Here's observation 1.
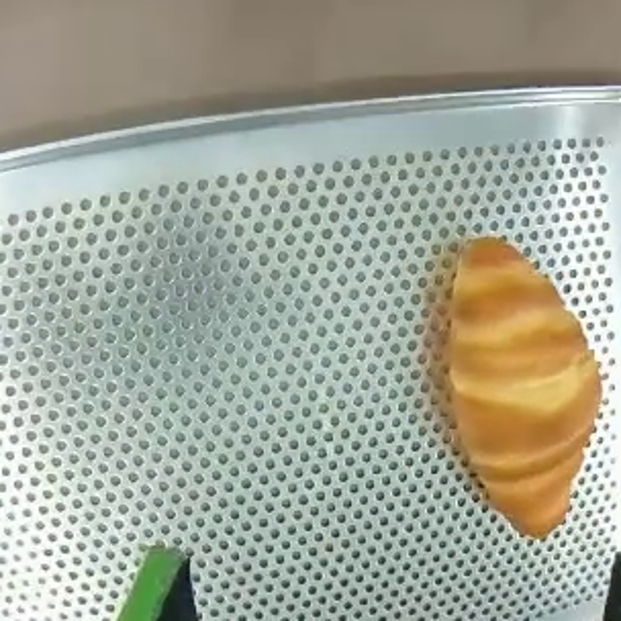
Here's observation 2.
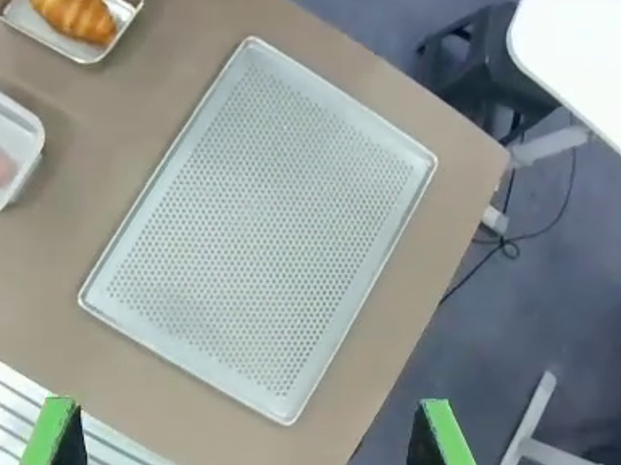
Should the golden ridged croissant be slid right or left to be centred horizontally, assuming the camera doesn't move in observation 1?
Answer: left
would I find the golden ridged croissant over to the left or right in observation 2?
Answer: left
